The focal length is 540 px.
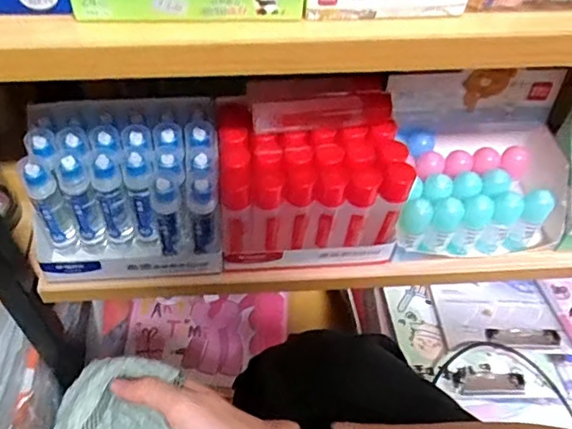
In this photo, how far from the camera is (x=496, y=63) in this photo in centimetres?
36.9

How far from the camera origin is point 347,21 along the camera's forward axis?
1.159ft

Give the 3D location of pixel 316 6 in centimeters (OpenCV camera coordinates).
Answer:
(1.9, -12.9, 34.4)

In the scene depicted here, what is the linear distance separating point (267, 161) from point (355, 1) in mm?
175

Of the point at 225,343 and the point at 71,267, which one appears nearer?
the point at 71,267

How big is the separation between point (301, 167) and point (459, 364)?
0.42 m

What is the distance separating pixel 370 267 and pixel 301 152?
14.5 centimetres

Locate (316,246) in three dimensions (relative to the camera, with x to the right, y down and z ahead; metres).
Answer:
(0.029, 0.032, 0.536)

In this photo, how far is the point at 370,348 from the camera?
45.5 centimetres

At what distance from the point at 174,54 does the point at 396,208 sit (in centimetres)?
25.7

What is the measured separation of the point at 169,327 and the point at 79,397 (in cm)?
38.6

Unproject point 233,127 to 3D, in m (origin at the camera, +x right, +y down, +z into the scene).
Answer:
(-0.051, -0.083, 0.523)

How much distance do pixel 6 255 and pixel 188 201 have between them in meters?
0.17

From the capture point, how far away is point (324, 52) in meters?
0.35

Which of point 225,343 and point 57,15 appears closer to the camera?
point 57,15

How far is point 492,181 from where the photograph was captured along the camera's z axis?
561mm

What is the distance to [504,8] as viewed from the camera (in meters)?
0.37

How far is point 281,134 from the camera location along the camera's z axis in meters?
0.51

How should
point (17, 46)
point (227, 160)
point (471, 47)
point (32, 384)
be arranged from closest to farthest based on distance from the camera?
point (17, 46) → point (471, 47) → point (227, 160) → point (32, 384)

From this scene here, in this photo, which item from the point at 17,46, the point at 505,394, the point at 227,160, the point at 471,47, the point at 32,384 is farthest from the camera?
the point at 505,394

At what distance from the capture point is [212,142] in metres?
0.50

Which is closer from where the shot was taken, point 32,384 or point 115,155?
point 115,155

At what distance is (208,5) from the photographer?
1.092 ft
